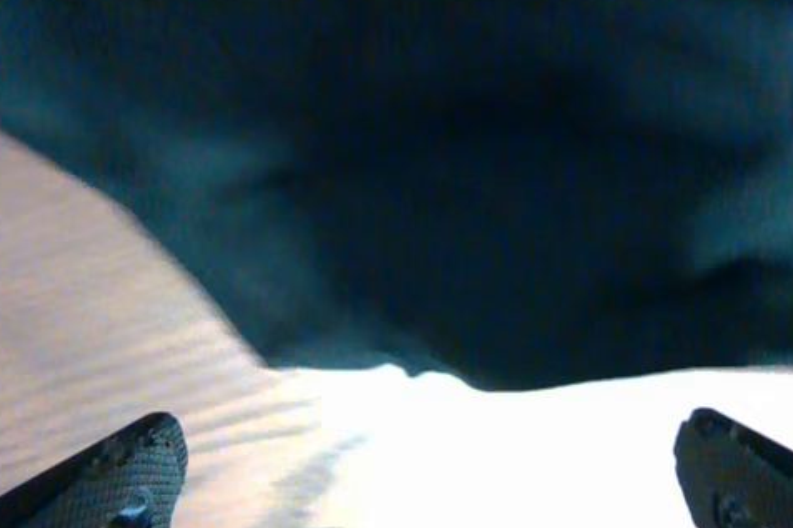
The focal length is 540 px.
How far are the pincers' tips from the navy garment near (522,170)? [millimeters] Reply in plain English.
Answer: Straight-line range from the fingertips to the navy garment near (522,170): 82 mm.
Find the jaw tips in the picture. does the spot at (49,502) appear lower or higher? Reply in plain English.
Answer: In the picture, the spot at (49,502) appears lower than the jaw tips.
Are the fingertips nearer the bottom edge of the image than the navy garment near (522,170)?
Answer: Yes.
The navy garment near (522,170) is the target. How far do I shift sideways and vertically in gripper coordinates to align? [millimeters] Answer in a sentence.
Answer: To line the gripper up with the navy garment near (522,170) in its own frame, it should move 26 mm to the right and 26 mm up.
